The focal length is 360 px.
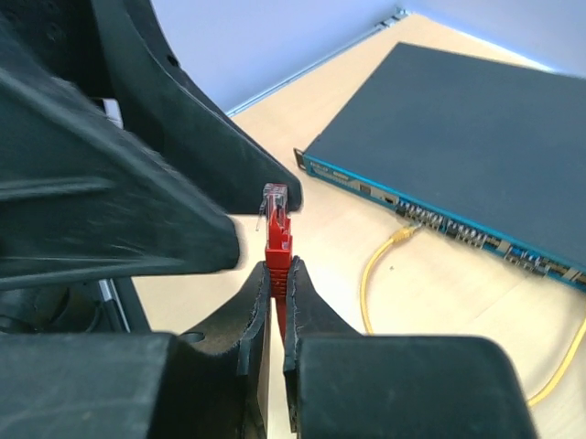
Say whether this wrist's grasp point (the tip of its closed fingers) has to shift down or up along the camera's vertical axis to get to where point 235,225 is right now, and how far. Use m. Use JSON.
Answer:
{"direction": "up", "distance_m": 0.018}

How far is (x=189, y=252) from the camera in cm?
9.0

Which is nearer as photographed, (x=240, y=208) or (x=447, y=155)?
(x=240, y=208)

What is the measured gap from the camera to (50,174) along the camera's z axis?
0.090 meters

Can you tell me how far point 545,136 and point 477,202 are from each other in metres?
0.134

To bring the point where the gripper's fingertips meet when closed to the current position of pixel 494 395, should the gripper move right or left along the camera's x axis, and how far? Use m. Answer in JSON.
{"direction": "right", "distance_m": 0.022}

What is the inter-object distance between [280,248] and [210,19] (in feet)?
1.919

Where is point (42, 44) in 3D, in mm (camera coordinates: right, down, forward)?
(-86, -61, 122)

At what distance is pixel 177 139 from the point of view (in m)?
0.146

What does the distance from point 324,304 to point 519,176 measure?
41.8 cm

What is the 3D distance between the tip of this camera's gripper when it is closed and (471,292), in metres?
0.327

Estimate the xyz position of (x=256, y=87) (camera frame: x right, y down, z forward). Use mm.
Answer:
(-75, -266, 711)

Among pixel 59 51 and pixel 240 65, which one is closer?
pixel 59 51

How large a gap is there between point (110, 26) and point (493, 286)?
0.418 m

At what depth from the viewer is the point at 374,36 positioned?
2.299 ft

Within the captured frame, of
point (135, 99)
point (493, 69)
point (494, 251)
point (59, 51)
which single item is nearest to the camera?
point (59, 51)

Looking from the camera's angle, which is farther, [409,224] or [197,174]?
[409,224]

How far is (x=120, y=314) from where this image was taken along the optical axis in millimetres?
472

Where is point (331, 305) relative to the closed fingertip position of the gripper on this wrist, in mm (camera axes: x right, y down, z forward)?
(48, 78, 276)

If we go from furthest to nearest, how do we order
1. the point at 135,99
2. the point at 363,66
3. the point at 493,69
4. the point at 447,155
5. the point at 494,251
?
the point at 363,66 → the point at 493,69 → the point at 447,155 → the point at 494,251 → the point at 135,99

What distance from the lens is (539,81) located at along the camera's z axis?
1.613 feet

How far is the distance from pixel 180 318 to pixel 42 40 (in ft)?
1.258

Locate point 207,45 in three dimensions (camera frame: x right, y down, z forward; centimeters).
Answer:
(-14.9, -30.1, 61.1)

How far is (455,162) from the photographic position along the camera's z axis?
0.450m

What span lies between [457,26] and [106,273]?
769 mm

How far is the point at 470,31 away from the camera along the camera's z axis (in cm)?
64.9

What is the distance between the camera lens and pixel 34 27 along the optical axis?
0.120 metres
